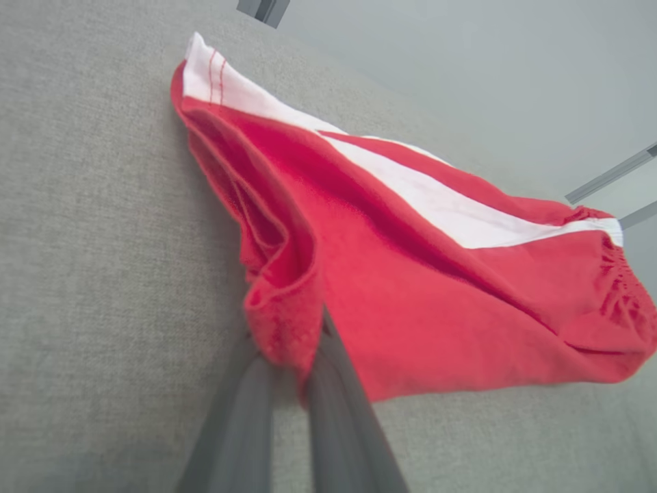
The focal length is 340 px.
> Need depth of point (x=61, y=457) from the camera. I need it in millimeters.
~74 mm.
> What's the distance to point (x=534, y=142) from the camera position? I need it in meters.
~0.86 m.
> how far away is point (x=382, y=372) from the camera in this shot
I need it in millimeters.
~137 mm.
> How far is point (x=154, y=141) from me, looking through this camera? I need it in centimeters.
~14 cm.
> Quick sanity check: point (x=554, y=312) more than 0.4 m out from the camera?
No.
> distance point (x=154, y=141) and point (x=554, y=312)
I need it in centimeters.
~23 cm.
